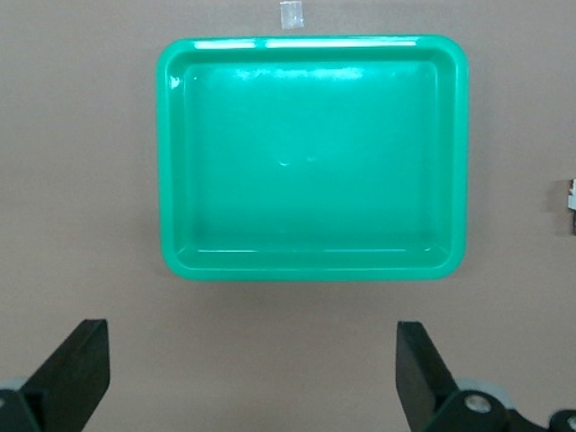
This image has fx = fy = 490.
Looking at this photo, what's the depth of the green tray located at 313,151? 22.1 inches
